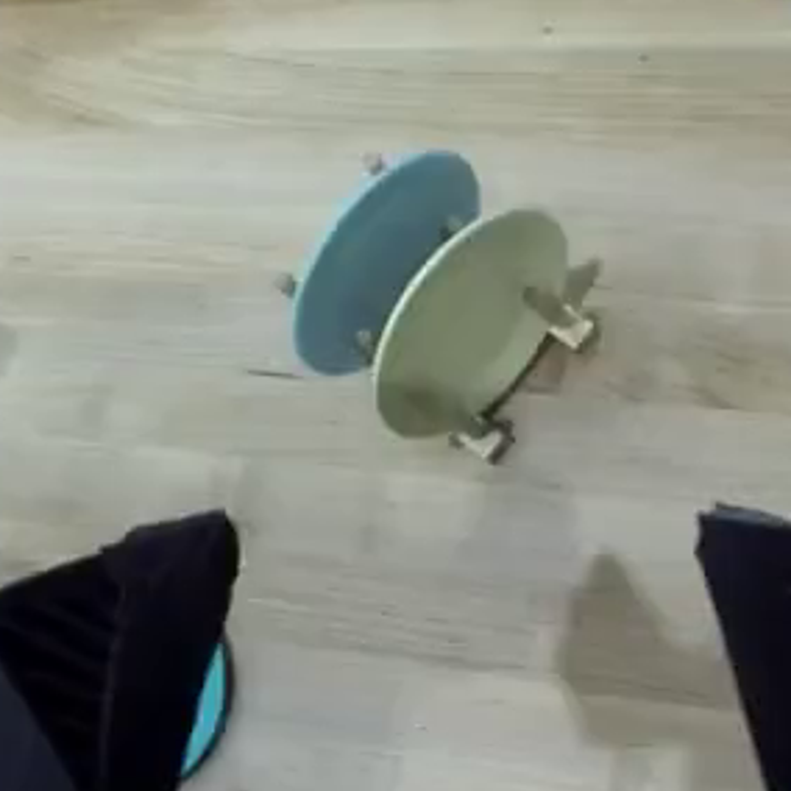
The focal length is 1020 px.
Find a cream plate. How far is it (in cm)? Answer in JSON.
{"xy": [463, 321], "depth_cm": 43.5}
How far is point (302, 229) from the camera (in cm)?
54.3
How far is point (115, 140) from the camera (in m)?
0.579
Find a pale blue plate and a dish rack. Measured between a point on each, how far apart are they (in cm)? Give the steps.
Pale blue plate: pixel (369, 254), depth ≈ 42.1 cm
Dish rack: pixel (505, 394), depth ≈ 49.2 cm
Difference across the image ≈ 8.0 cm
Depth difference = 49.2 - 42.1 = 7.1 cm
Total distance = √(difference across the image² + depth difference²) = √(8.0² + 7.1²) = 10.7 cm
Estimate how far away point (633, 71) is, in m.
0.513
